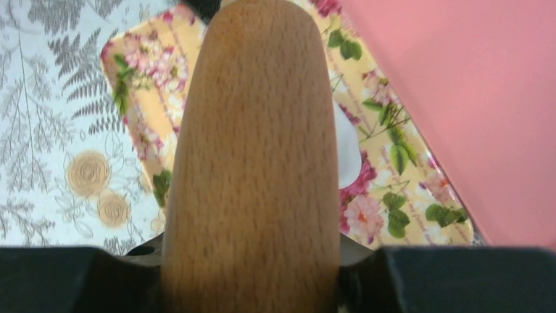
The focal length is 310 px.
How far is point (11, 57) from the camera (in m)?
0.303
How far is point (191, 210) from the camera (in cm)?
6.1
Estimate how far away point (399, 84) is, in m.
0.274
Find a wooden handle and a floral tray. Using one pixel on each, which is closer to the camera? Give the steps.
Wooden handle: at (250, 254), depth ≈ 5.5 cm
Floral tray: at (401, 208), depth ≈ 25.8 cm
Depths: 5.5 < 25.8
Closer to the camera: wooden handle
